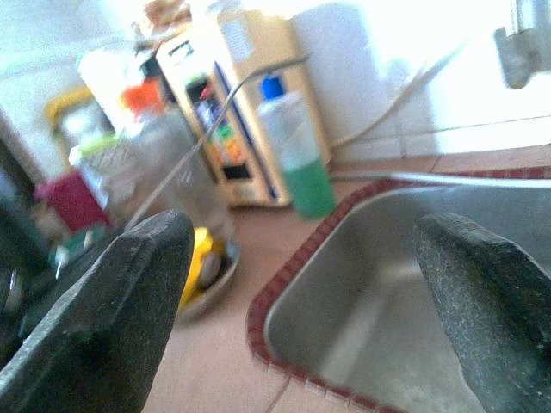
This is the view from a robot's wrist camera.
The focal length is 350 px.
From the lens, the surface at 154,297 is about 7 cm away.
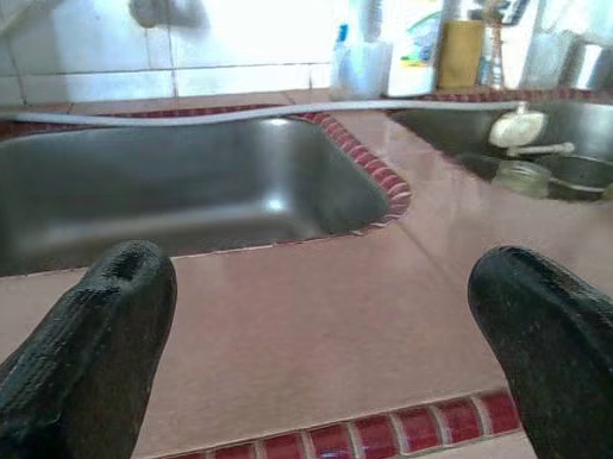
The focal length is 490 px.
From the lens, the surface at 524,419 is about 8 cm away.
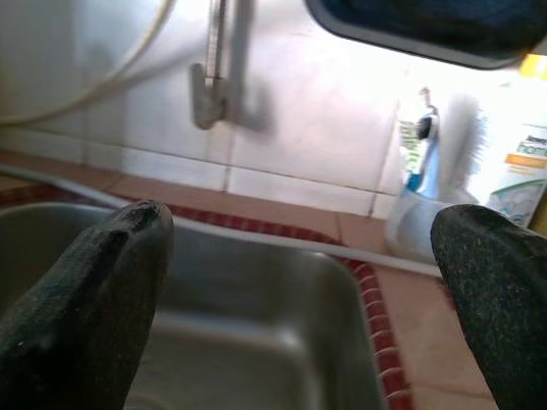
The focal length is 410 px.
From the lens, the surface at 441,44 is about 42 cm away.
